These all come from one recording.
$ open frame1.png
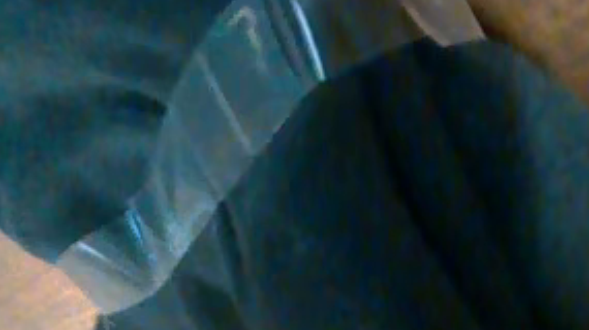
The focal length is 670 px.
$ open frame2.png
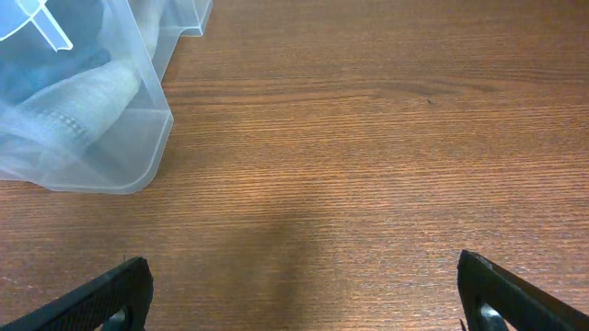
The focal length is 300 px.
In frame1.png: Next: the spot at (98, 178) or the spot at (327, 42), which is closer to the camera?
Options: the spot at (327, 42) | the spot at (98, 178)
the spot at (327, 42)
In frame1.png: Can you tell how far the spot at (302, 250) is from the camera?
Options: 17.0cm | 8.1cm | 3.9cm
8.1cm
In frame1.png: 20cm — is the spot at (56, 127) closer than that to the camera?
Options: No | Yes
Yes
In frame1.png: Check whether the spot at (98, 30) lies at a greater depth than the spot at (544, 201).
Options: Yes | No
Yes
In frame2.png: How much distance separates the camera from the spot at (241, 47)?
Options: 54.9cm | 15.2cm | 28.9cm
28.9cm
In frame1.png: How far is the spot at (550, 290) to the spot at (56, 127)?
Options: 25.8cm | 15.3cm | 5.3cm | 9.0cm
9.0cm
